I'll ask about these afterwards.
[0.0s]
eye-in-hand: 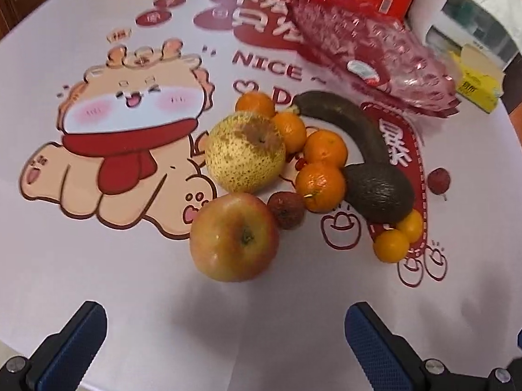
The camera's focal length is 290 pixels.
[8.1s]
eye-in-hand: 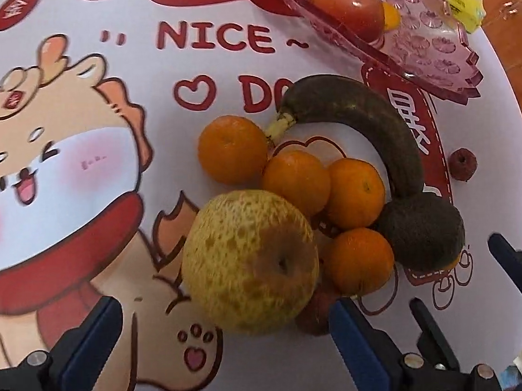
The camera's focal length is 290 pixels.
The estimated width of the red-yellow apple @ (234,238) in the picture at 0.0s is 2.5 inches.
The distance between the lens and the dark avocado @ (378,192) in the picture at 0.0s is 8.8 inches.
